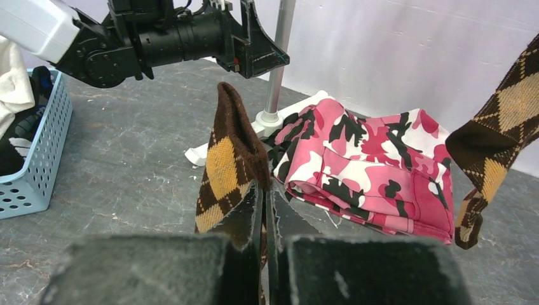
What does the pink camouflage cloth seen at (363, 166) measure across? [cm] roughly 31.7 centimetres
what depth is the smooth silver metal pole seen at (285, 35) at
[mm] roughly 432 millimetres
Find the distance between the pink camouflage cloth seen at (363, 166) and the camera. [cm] roughly 46.8 centimetres
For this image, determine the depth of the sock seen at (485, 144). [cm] roughly 23.6 centimetres
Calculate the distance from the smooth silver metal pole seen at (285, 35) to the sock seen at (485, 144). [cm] roughly 31.0 centimetres
